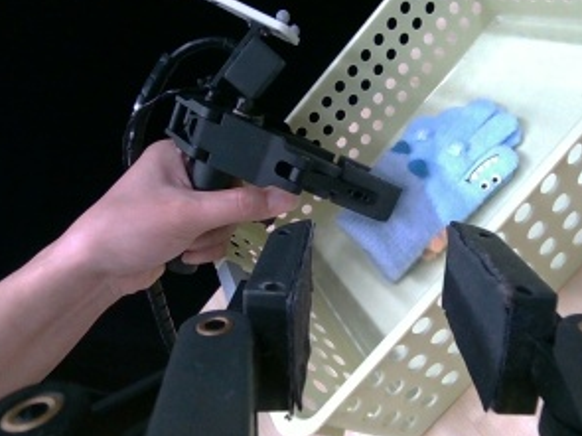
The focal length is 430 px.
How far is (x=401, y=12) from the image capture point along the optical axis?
30.9 cm

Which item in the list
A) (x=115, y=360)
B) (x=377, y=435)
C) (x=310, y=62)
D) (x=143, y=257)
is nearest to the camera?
(x=377, y=435)

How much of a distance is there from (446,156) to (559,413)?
9.01 inches

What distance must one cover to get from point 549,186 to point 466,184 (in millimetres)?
99

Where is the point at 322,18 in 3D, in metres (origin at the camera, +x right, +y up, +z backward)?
(0.063, 0.387, -0.833)

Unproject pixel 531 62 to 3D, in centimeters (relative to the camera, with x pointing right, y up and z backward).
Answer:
(16.8, 10.9, -28.3)

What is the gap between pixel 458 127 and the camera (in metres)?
0.279

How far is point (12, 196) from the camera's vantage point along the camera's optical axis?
81.3 centimetres

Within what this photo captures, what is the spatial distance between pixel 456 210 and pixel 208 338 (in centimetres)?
21.9

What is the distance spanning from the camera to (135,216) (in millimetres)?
253

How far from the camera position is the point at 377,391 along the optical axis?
0.571 ft

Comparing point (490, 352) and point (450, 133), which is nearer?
point (490, 352)

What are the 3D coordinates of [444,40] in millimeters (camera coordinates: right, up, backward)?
(121, 140, -327)

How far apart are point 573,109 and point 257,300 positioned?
0.841ft

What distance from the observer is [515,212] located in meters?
0.150

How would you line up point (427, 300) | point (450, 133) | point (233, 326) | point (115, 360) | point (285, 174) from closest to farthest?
point (233, 326), point (427, 300), point (285, 174), point (450, 133), point (115, 360)

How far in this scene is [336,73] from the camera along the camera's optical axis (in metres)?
0.312

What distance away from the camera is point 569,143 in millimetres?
144

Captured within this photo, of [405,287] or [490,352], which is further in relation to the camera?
[405,287]

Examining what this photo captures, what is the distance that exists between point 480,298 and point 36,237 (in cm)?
94.0

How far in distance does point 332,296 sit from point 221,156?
138 millimetres

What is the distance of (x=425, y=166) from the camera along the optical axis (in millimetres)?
271

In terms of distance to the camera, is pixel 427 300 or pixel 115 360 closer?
pixel 427 300
